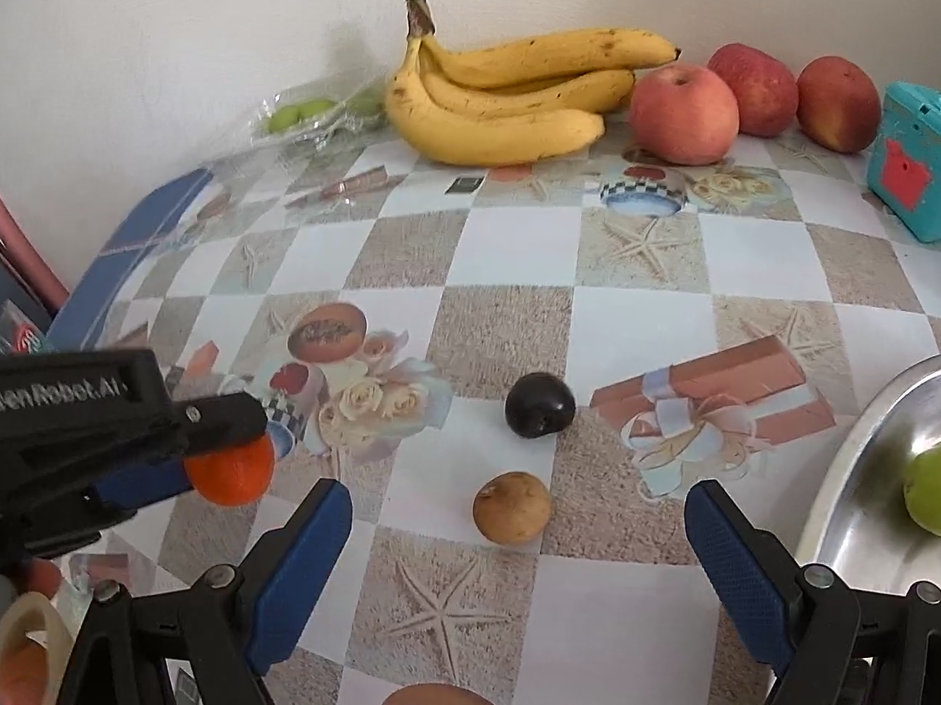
### To reach the steel bowl at [860, 529], does the small brown fruit at [514, 506] need to go left or right, judging by the image?
right

### The small brown fruit at [514, 506] narrower than 2 inches?
yes

